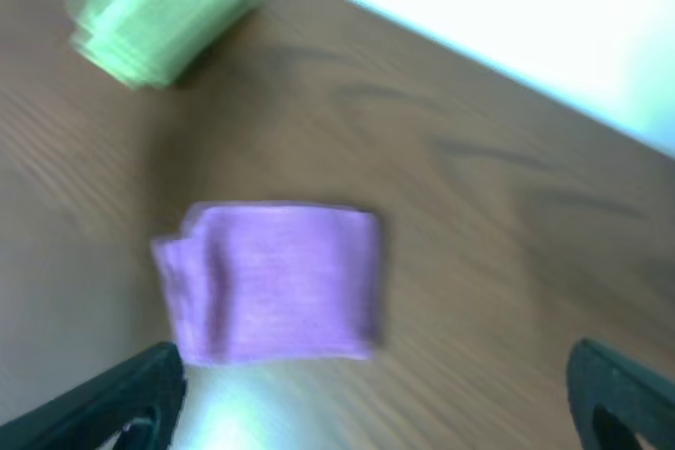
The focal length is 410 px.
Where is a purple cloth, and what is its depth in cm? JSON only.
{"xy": [268, 266], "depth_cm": 31.1}
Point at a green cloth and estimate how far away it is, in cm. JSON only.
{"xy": [140, 36], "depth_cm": 40.0}
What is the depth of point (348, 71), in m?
0.411
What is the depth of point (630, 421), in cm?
7.3
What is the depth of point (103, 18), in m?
0.399
